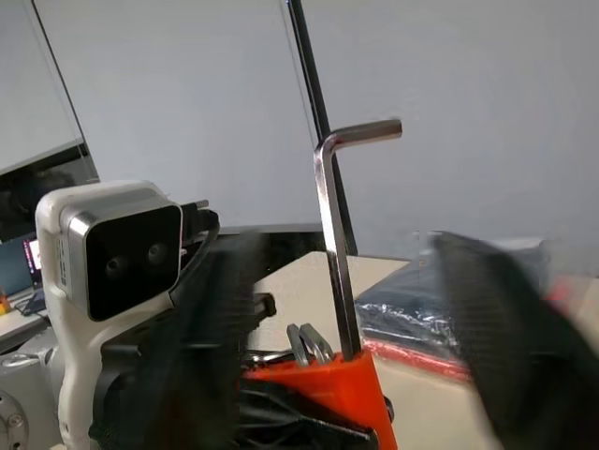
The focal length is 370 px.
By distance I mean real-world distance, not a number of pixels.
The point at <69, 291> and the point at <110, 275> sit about 1.3 cm from each other.
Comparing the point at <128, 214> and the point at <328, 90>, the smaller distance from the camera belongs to the point at <128, 214>.
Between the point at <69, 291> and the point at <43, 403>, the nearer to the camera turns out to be the point at <69, 291>.
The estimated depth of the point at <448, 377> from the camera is 37.6 cm.
